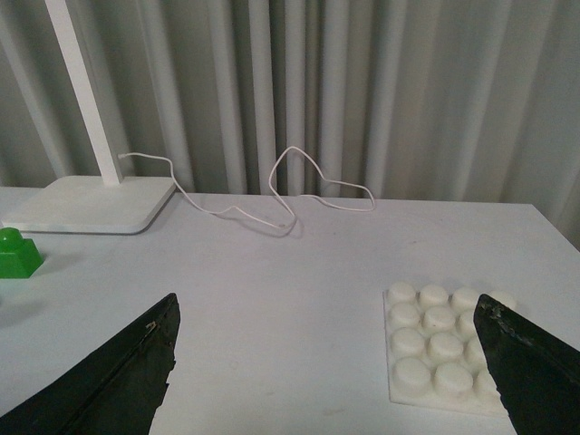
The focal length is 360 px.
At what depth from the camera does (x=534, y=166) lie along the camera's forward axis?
579 mm

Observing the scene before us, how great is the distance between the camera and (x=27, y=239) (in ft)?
1.404

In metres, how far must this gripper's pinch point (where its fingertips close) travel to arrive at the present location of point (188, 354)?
0.269

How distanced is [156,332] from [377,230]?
44.9cm

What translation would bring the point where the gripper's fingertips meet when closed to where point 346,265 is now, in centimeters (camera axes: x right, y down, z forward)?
(6.0, 3.1, 33.8)

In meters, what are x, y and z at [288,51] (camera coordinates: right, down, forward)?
(-0.002, -0.237, 0.499)

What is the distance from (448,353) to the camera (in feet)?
1.008

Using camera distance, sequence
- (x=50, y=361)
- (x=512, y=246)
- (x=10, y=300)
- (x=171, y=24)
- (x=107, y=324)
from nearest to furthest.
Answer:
(x=50, y=361)
(x=107, y=324)
(x=10, y=300)
(x=512, y=246)
(x=171, y=24)

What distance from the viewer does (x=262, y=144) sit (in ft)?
1.895

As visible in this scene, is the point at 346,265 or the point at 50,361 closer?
the point at 50,361

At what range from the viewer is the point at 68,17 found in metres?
0.471

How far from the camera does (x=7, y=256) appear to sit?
1.334ft

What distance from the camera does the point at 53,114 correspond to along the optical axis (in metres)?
0.624

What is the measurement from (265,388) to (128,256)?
10.26 inches

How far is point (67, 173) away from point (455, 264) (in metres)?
0.677

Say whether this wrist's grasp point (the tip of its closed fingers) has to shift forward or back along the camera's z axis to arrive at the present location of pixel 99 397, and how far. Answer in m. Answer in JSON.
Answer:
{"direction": "back", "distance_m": 0.035}

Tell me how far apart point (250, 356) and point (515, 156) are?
21.46 inches

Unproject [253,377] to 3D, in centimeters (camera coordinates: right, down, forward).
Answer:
(-3.2, 13.4, 30.9)

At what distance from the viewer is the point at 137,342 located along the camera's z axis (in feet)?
0.254

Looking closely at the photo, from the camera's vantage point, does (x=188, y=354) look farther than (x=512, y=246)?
No

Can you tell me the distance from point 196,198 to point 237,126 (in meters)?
0.136

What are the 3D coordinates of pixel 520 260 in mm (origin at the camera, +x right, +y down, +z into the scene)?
(285, 48, 444)

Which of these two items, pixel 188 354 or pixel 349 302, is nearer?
pixel 188 354

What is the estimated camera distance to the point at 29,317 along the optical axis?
36.7 cm

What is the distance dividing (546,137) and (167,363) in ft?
2.132

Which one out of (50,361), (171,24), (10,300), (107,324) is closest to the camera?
(50,361)

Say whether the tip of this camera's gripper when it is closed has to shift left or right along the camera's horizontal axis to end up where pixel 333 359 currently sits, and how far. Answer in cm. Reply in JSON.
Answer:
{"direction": "right", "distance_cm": 3.1}
